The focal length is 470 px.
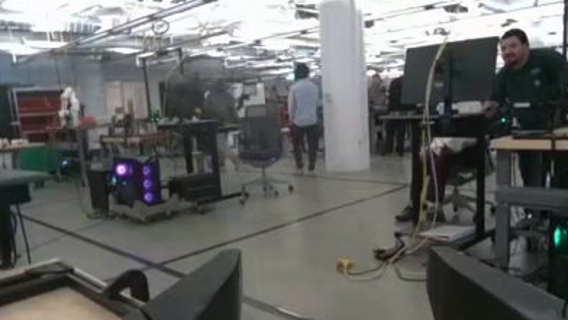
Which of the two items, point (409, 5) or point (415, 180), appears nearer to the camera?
point (415, 180)

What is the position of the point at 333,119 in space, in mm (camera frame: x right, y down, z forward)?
(598, -476, 5643)

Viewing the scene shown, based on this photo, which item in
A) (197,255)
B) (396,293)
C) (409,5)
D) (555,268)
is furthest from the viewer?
(409,5)

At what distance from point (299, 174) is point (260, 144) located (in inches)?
41.43

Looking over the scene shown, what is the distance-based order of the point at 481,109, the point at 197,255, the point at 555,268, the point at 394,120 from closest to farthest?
1. the point at 555,268
2. the point at 481,109
3. the point at 394,120
4. the point at 197,255

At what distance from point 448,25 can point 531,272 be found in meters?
3.33

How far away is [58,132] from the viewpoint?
5858 millimetres

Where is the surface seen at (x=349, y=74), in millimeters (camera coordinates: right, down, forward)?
(768, -985, 5516)

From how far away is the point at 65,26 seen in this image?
227.28 inches

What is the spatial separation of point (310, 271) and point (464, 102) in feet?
4.92

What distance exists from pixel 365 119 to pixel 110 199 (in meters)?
3.00

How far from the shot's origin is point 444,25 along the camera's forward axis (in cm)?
541.0

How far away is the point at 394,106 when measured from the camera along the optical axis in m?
3.37

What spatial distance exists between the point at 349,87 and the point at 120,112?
275.9cm

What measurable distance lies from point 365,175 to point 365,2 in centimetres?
208.9

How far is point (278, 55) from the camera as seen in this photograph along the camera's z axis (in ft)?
19.56

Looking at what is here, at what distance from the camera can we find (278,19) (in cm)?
583.9

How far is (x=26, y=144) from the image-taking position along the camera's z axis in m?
5.59

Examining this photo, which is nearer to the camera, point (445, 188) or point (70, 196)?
point (445, 188)

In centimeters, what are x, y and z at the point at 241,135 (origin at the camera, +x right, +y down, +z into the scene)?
(-49.1, -27.8, 548.3)

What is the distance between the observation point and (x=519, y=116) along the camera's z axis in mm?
2901

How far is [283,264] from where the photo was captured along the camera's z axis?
3.29m
